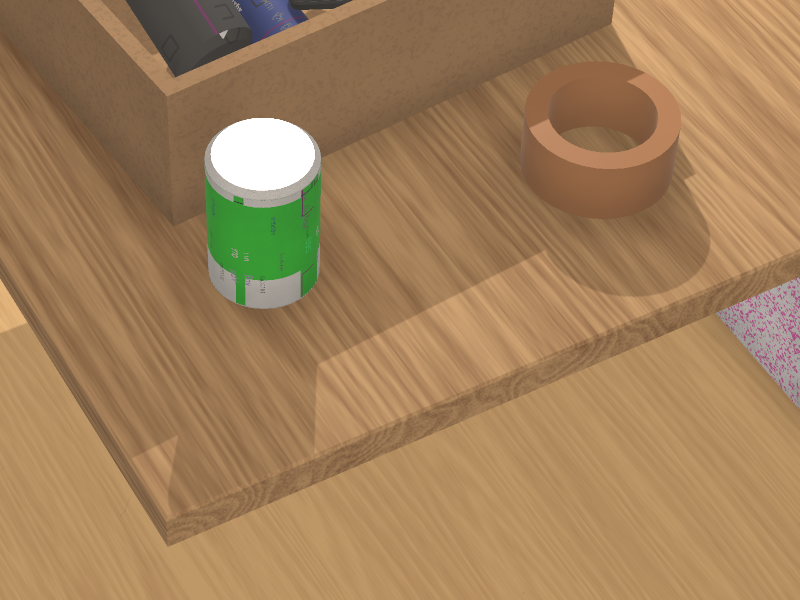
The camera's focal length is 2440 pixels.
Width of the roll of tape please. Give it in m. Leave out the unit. 0.11
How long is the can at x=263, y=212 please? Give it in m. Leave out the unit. 0.13
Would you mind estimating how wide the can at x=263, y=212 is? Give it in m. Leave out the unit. 0.07
